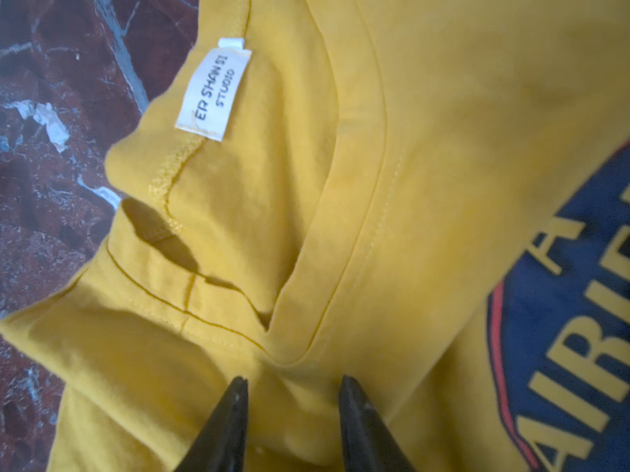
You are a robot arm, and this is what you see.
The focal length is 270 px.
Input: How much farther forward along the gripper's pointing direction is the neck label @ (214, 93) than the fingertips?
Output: That'd be 0.056 metres.
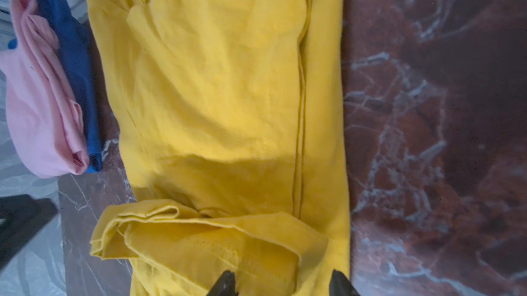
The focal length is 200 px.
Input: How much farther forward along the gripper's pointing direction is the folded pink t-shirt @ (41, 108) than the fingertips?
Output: That'd be 0.209 metres.
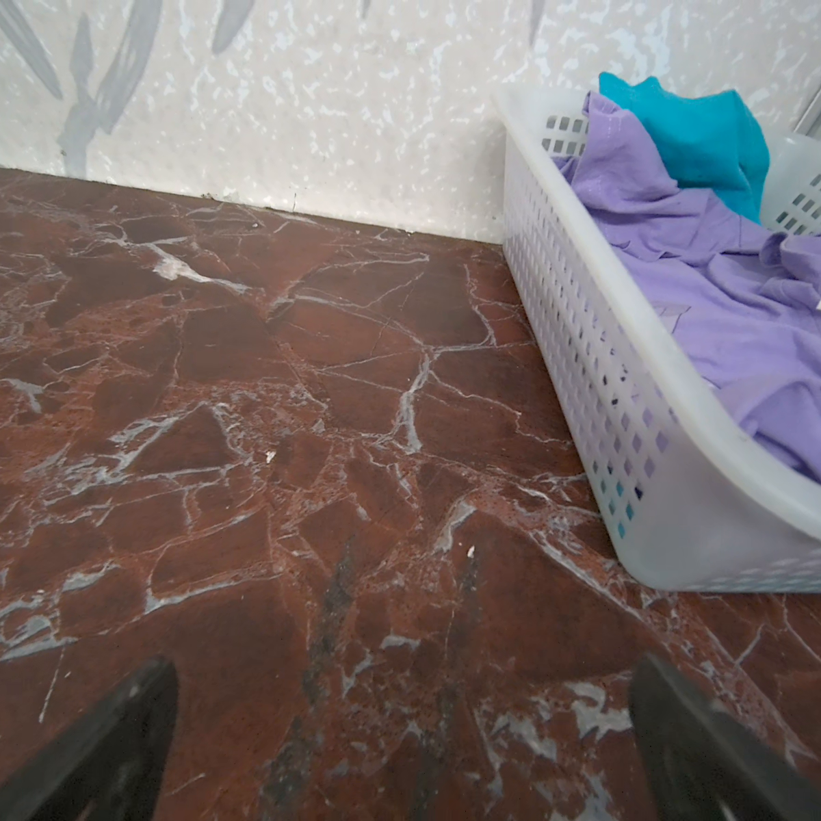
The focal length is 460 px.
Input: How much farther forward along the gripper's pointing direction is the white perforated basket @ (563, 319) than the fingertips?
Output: That'd be 0.174 metres.
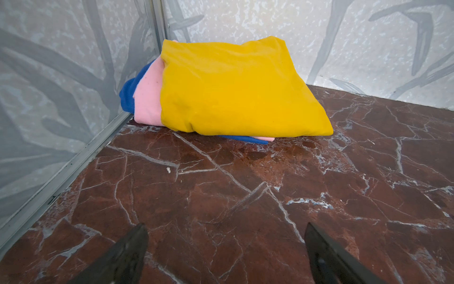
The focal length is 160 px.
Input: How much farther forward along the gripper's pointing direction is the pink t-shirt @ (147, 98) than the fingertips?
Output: That'd be 0.165 metres.
